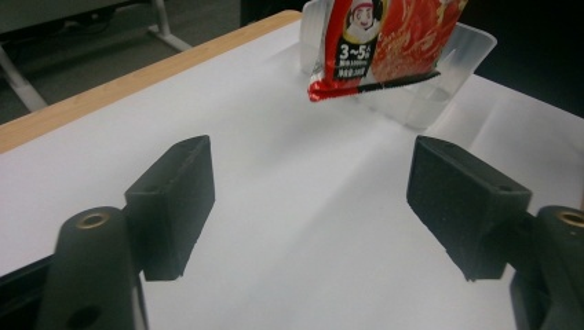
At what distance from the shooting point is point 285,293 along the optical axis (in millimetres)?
244

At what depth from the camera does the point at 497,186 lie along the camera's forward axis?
7.2cm

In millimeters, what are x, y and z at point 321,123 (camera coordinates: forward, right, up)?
(391, 38, 55)

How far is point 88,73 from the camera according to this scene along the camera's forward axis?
4.936ft

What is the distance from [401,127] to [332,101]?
101 millimetres

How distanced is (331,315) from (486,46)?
38.4 cm

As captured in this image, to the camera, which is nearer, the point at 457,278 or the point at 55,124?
the point at 457,278

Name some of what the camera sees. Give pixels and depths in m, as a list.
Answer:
- container (455, 76): 0.432 m

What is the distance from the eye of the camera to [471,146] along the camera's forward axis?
0.388 meters

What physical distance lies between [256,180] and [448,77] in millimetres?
329

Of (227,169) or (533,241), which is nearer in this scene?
(533,241)

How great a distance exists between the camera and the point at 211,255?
25.9cm

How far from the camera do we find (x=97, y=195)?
0.940ft

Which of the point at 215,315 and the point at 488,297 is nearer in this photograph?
the point at 215,315

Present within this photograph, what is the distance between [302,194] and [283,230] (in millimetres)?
47

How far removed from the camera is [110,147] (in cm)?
32.8

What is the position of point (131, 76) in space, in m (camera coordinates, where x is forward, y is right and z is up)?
(0.438, -0.237, 0.131)

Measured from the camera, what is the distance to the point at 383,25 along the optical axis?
0.227 m
